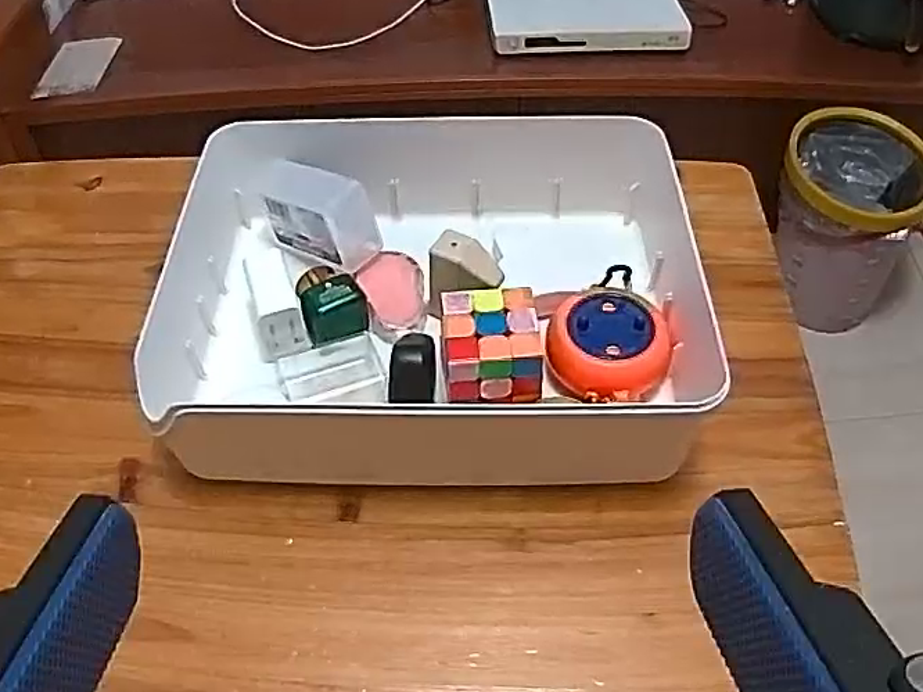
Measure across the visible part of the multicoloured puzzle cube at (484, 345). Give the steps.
Actual size ≈ 5.6 cm
Endpoints: (441, 345), (542, 345)
Apparent size = 542 - 441 = 101 px
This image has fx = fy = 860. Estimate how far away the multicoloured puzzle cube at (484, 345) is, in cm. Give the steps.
Depth = focal length × actual size / apparent size = 860 × 5.6 / 101 = 47.7 cm
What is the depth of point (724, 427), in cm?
48.7
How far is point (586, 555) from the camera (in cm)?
43.6
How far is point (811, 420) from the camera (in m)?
0.484
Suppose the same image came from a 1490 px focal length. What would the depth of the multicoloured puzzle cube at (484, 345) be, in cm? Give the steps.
Depth = focal length × actual size / apparent size = 1490 × 5.6 / 101 = 82.6 cm
